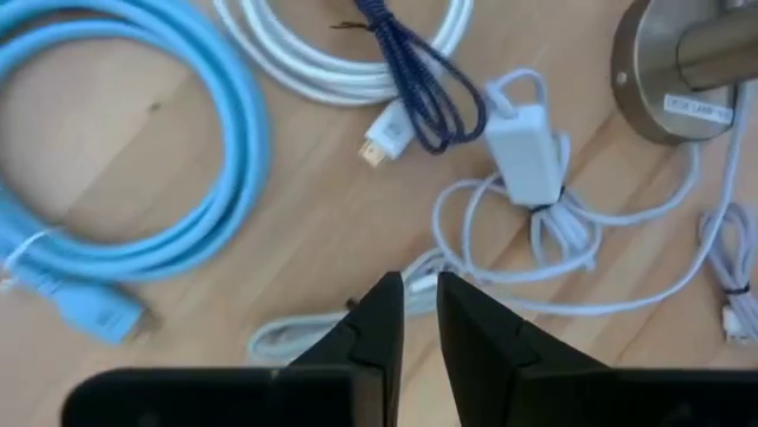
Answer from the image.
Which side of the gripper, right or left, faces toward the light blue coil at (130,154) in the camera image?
left
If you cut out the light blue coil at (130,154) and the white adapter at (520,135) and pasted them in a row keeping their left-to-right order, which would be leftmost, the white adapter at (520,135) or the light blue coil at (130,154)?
the light blue coil
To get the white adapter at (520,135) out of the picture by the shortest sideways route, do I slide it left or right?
right
